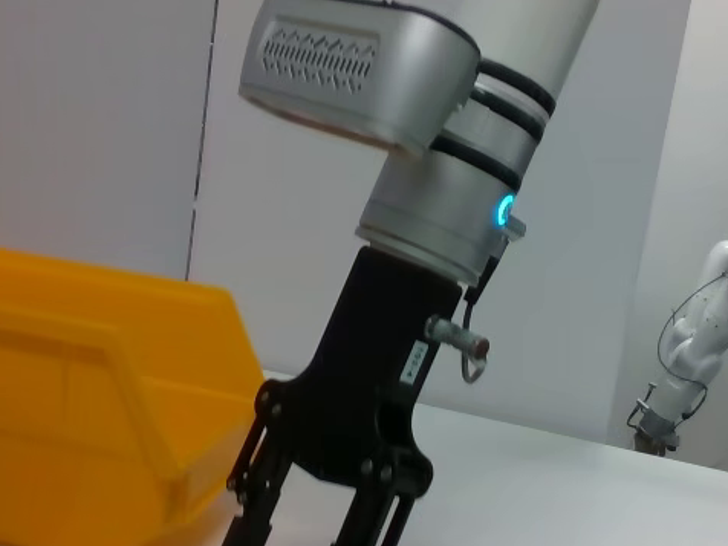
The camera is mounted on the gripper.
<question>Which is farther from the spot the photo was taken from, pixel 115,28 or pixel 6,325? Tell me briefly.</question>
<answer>Comparing pixel 115,28 with pixel 6,325, the object at greater depth is pixel 115,28.</answer>
